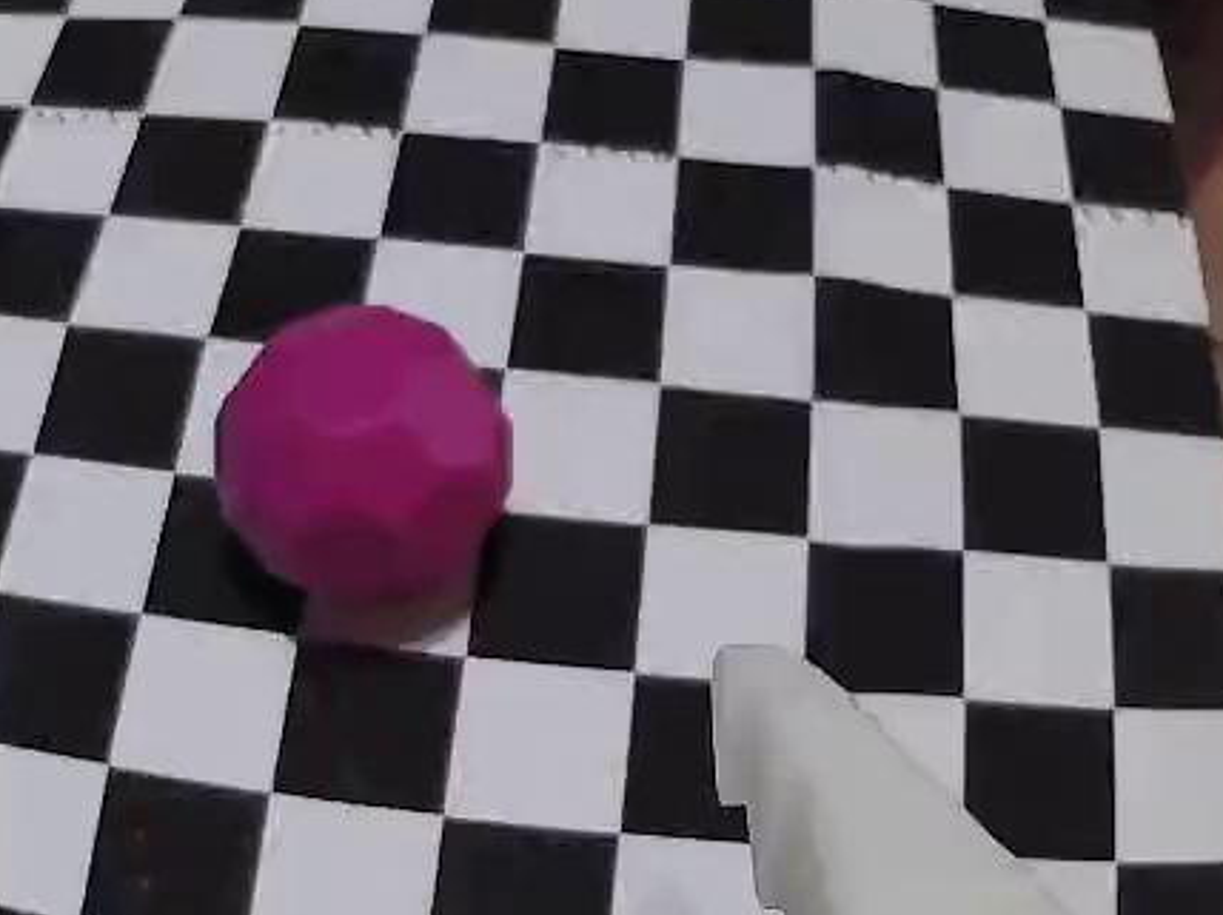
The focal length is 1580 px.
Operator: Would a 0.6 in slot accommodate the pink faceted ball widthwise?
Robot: No
